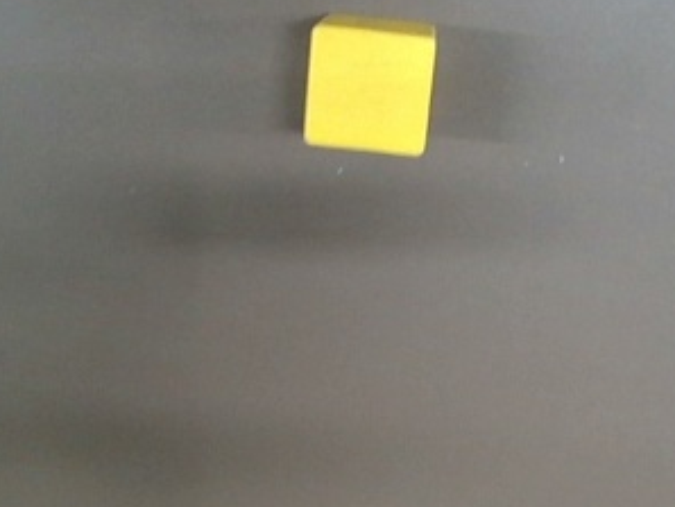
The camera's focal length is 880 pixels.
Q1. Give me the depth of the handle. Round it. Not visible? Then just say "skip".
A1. skip

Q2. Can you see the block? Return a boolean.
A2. true

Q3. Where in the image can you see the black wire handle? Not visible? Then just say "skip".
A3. skip

